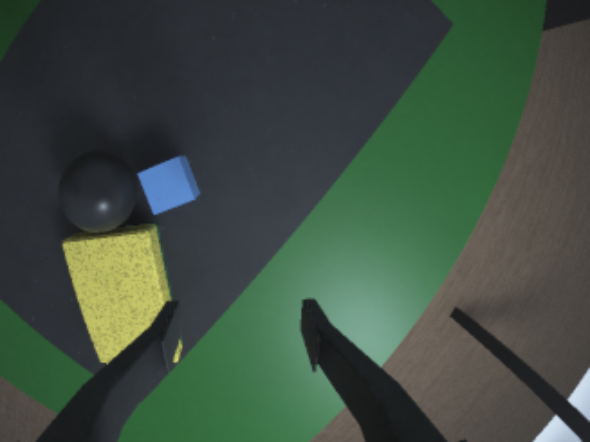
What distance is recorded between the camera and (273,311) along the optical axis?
0.25m

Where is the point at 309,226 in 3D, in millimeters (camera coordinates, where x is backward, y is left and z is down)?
(-239, -11, 4)

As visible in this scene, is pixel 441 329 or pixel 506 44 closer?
pixel 506 44

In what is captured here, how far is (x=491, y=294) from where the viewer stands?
138.7 centimetres

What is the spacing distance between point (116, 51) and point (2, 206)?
0.569 feet

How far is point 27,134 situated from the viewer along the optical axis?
176 mm

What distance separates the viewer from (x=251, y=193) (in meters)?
0.22

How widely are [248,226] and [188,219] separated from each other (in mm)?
46

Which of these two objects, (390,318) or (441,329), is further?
(441,329)

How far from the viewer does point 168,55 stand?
190mm

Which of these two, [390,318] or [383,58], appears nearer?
[383,58]

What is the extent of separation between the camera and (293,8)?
0.20 meters

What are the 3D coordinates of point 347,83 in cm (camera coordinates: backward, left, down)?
(-22.0, -4.3, -10.5)

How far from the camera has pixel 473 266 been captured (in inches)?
51.65

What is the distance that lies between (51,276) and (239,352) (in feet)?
0.61

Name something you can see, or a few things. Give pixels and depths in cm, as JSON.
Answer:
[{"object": "cube", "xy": [168, 184], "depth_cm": 18.3}, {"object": "sponge", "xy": [118, 284], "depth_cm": 19.0}]

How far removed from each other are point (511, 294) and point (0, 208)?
2.01 m

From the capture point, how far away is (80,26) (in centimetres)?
16.7
